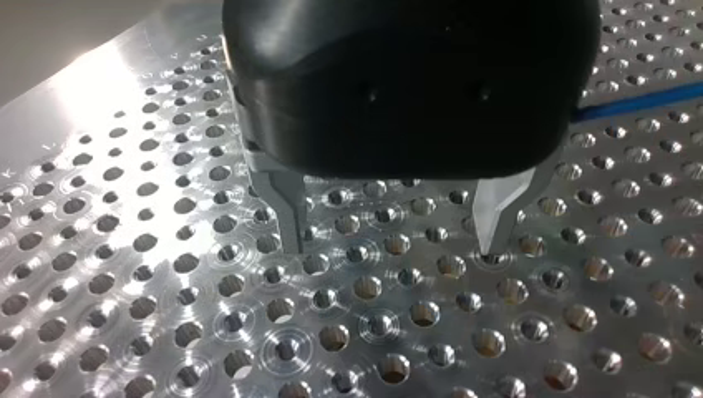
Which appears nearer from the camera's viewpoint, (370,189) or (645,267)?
(645,267)

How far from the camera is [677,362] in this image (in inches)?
5.43

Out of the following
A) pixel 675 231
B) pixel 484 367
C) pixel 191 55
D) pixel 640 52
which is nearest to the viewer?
pixel 484 367

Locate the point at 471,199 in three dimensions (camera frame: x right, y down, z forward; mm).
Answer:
(42, -5, 183)

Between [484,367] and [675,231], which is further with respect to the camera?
[675,231]

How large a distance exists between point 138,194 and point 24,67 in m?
0.14

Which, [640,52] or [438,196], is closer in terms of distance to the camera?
[438,196]

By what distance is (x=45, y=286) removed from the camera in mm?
173

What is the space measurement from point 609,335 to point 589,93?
0.390ft

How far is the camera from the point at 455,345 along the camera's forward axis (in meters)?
0.15

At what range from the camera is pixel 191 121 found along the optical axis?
0.23 metres

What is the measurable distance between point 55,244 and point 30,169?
0.167 ft

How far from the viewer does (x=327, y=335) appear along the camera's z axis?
0.504 ft

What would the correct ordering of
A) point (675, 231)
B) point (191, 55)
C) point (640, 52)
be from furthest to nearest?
point (191, 55), point (640, 52), point (675, 231)

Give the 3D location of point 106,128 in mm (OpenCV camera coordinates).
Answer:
(-114, -39, 230)

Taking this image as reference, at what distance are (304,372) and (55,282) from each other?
0.10 meters

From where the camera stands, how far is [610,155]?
193 mm

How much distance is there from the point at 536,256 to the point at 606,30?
151 mm

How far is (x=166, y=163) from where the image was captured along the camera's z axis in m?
0.21

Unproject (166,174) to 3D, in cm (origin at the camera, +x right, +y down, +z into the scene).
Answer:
(-7.8, -1.6, 20.6)

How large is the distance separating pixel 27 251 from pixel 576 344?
18.8 centimetres

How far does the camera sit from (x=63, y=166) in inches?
8.44

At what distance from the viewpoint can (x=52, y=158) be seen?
0.22 meters
